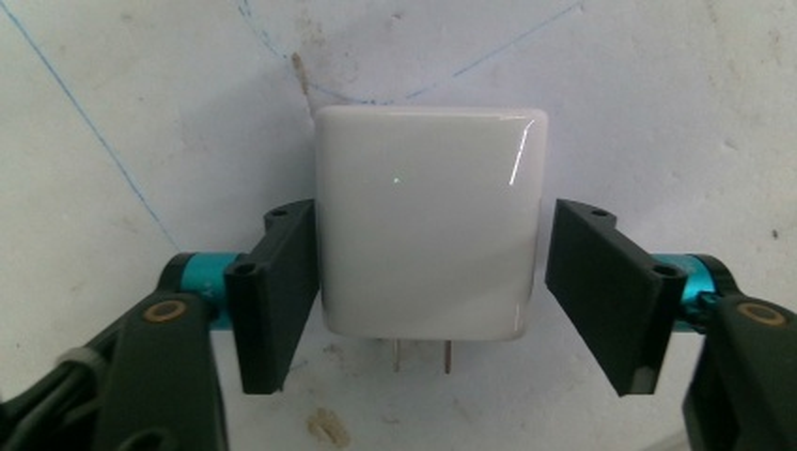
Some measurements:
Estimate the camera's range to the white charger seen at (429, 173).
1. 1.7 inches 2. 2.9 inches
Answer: 2. 2.9 inches
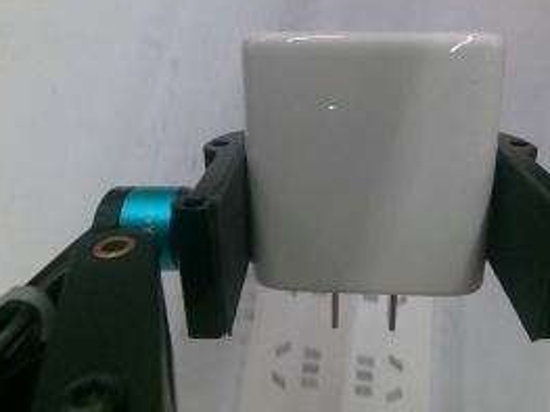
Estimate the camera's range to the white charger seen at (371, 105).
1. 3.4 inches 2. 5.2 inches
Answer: 1. 3.4 inches
